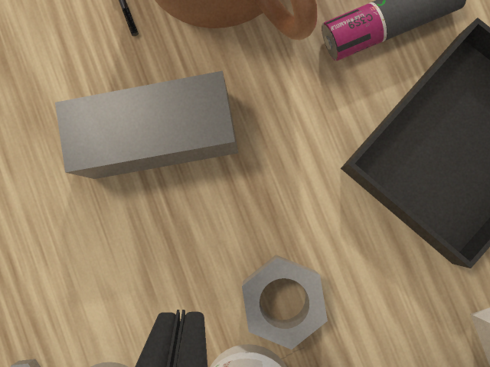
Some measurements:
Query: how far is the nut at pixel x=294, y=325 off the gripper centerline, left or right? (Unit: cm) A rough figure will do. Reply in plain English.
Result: The left/right displacement of the nut at pixel x=294, y=325 relative to the tool tip is 4 cm to the right.
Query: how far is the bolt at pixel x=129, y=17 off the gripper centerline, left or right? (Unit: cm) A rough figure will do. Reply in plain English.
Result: The left/right displacement of the bolt at pixel x=129, y=17 relative to the tool tip is 4 cm to the left.
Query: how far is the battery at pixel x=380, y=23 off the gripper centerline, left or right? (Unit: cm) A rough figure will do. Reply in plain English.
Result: The left/right displacement of the battery at pixel x=380, y=23 relative to the tool tip is 9 cm to the right.
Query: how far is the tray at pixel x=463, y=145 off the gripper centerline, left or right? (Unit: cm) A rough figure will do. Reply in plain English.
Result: The left/right displacement of the tray at pixel x=463, y=145 relative to the tool tip is 13 cm to the right.
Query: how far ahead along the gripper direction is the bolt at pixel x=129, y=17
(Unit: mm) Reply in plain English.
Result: Depth-wise, along the approach, the bolt at pixel x=129, y=17 lies in front of the fingers by 169 mm.
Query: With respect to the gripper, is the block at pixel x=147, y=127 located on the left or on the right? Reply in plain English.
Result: Relative to the gripper, the block at pixel x=147, y=127 is on the left.
